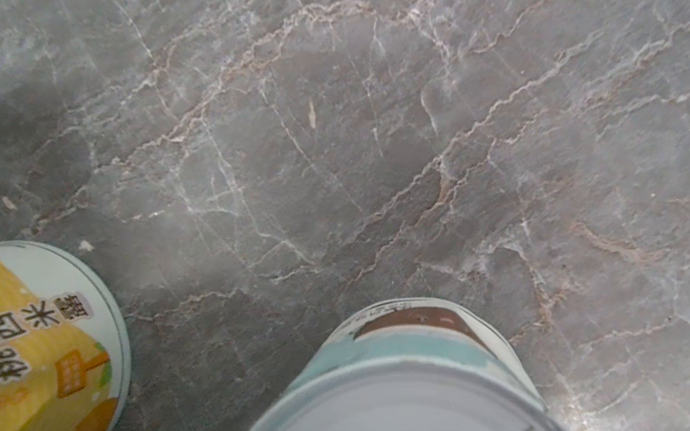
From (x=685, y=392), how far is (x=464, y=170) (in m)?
0.095

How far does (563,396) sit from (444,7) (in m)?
0.121

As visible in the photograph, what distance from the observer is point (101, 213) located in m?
0.152

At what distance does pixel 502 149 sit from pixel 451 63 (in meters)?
0.030

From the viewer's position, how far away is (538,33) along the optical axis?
0.124m

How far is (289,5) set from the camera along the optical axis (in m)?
0.141

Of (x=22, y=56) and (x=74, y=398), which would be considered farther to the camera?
(x=22, y=56)

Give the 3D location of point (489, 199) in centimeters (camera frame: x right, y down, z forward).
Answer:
(4.6, -0.5, 12.6)

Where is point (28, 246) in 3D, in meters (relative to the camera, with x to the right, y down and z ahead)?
(-0.099, 0.010, 0.149)

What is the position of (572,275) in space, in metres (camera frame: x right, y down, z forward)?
(0.072, 0.018, 0.120)

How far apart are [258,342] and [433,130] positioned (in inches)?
3.39

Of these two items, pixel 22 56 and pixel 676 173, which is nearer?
pixel 676 173

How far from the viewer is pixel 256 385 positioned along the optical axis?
5.50 inches

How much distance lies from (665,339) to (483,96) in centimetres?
9.1

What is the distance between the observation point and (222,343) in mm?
142

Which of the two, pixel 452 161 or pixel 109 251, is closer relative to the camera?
pixel 452 161

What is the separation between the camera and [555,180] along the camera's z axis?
12.2 centimetres

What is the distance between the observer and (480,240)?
12.6 centimetres

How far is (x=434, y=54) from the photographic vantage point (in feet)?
0.429

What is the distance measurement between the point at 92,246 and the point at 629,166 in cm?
17.6

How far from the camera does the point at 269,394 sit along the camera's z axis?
0.454 ft
